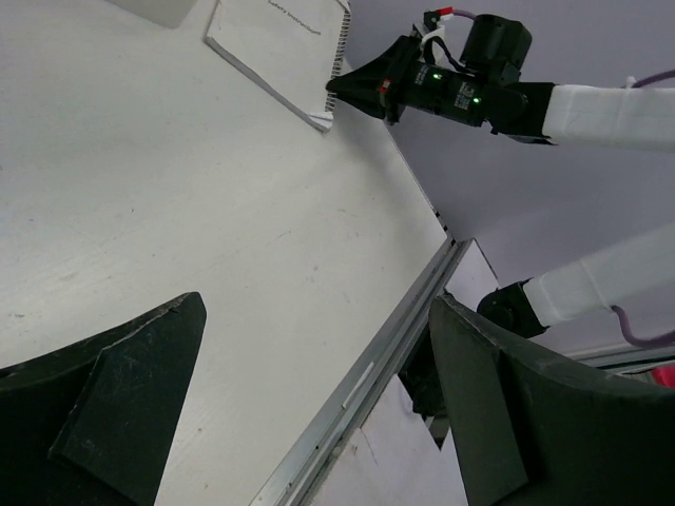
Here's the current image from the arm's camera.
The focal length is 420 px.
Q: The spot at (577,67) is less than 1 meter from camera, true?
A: Yes
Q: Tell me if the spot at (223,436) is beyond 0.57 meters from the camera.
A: No
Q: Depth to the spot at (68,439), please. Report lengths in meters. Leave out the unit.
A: 0.075
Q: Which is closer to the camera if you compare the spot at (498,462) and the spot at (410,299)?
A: spot at (498,462)
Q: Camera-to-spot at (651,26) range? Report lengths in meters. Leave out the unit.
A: 0.534
